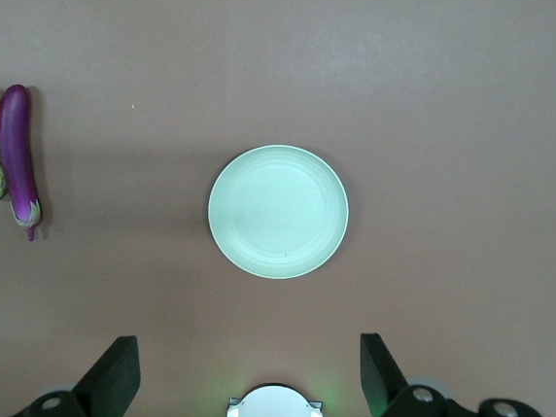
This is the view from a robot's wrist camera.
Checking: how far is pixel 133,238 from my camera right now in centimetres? 65.2 cm
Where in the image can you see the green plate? 278,211
